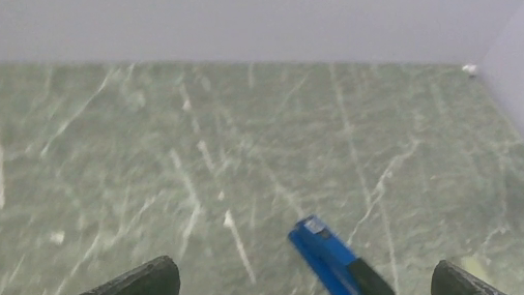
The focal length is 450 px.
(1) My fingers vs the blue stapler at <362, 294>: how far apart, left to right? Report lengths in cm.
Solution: Around 5 centimetres to the right.
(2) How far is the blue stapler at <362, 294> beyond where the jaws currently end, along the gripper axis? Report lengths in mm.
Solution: The blue stapler at <362, 294>: 155 millimetres.
